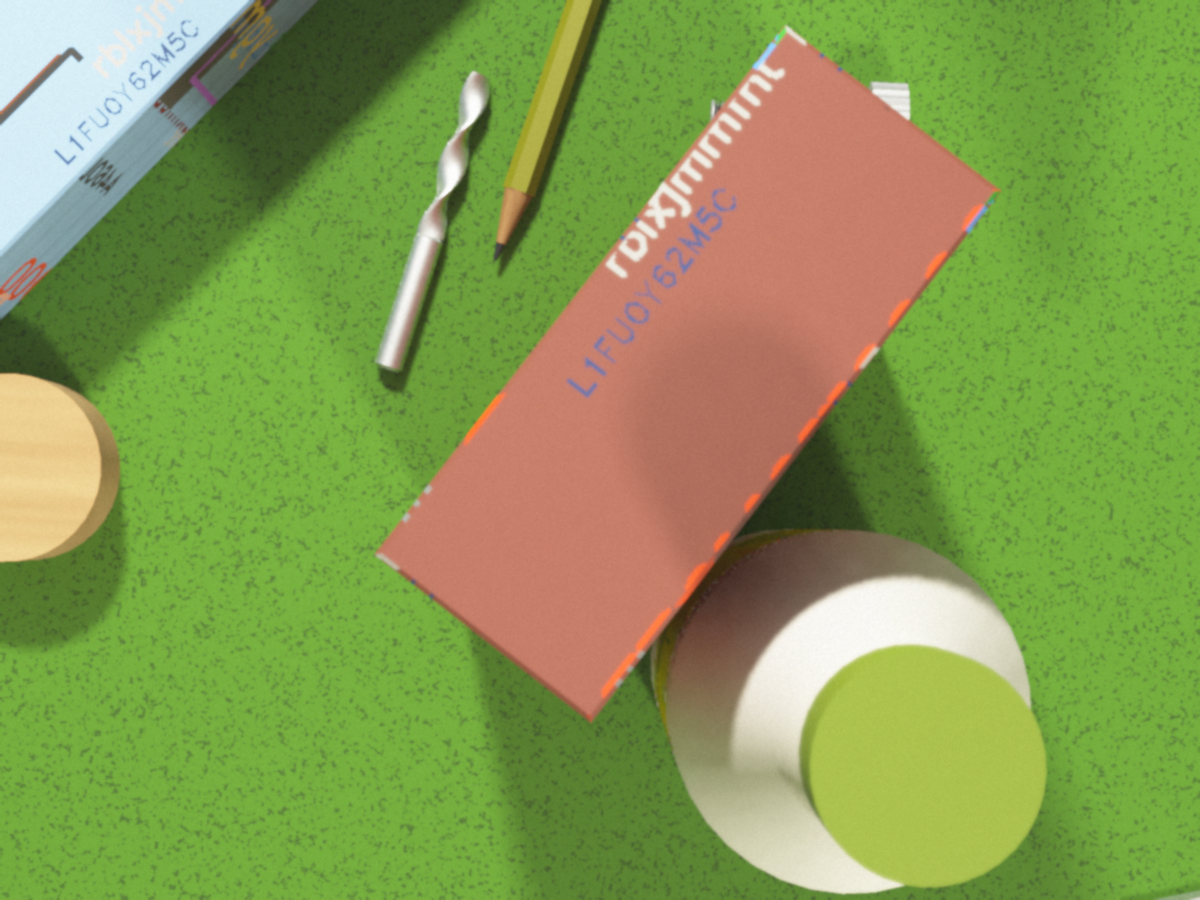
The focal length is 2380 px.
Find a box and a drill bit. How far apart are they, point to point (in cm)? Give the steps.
Box: at (687, 373), depth ≈ 35.2 cm
Drill bit: at (431, 231), depth ≈ 53.1 cm
Offset in the image plane ≈ 6.3 cm
Depth offset = 53.1 - 35.2 = 17.9 cm
Distance = √(offset in the image plane² + depth offset²) = √(6.3² + 17.9²) = 19.0 cm
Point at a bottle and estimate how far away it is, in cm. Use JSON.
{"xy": [850, 712], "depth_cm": 30.2}
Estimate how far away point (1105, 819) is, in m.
0.53
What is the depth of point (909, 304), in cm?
35.3
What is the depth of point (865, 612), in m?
0.36
